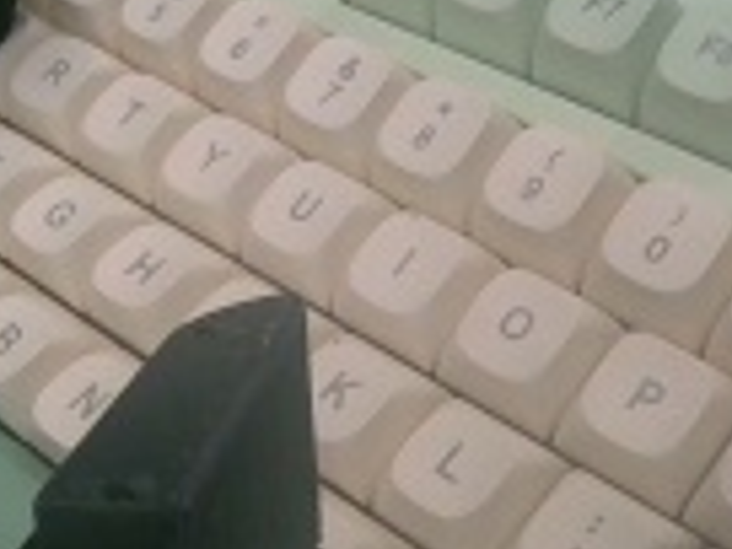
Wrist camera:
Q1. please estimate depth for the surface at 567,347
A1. 139 mm

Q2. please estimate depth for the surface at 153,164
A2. 182 mm

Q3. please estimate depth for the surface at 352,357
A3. 150 mm

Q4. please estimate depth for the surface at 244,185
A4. 172 mm

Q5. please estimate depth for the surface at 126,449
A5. 78 mm

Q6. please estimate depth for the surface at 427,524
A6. 133 mm

